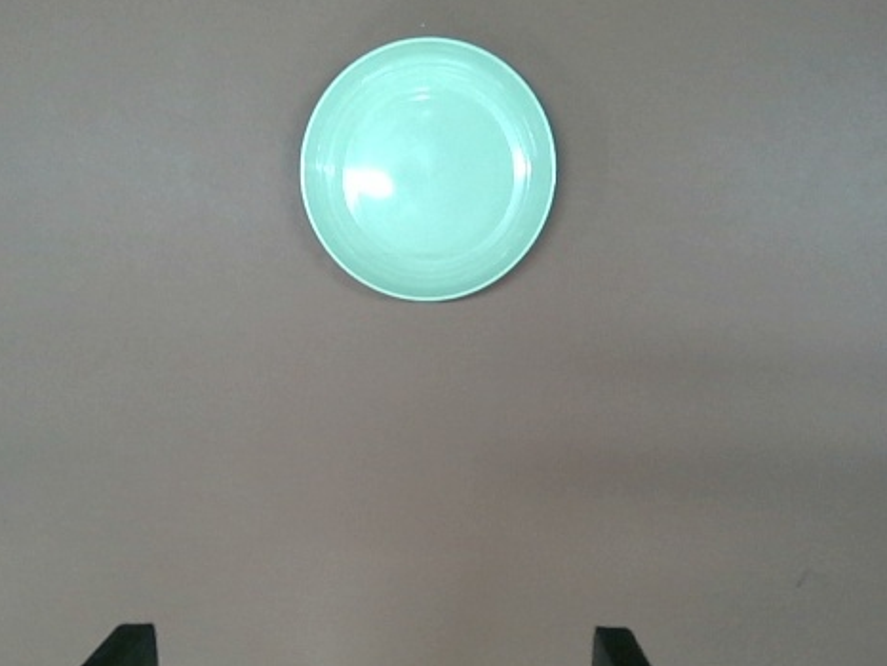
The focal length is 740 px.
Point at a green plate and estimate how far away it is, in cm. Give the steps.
Pixel: (429, 145)
Edges: (428, 39), (428, 299)
Size in the image = 299 - 39 = 260 px
True size ~ 19.9 cm
Depth = focal length * true size / size in the image = 740 * 19.9 / 260 = 56.6 cm
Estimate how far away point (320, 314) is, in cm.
62.5
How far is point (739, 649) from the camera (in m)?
0.67
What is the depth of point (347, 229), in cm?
60.2
